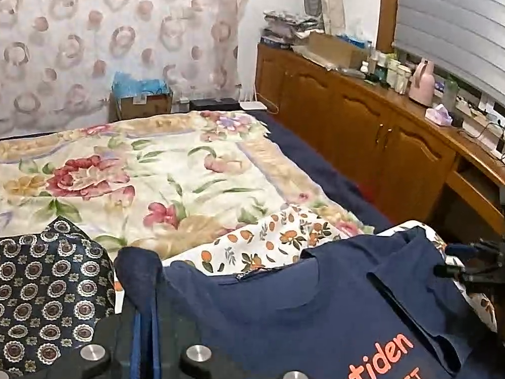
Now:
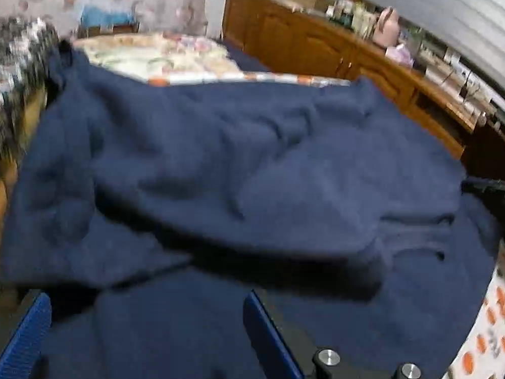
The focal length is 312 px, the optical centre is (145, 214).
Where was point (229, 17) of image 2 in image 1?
[261, 76]
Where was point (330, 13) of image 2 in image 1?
[364, 70]
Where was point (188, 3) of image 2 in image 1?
[220, 65]
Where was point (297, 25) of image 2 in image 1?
[333, 87]
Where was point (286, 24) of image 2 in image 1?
[322, 85]
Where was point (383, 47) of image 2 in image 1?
[420, 104]
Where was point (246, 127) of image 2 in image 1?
out of view
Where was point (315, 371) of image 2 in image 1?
on the gripper
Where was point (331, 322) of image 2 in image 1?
out of view
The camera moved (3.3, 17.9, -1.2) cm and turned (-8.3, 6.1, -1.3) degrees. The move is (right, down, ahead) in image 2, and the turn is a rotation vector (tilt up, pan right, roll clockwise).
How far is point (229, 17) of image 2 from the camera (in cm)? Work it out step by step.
Same point in image 1: (261, 76)
Lens distortion: too large to triangulate
Depth by eye ≈ 175.4 cm
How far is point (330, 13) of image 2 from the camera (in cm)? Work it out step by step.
Same point in image 1: (364, 70)
Lens distortion: too large to triangulate
Depth by eye ≈ 119.4 cm
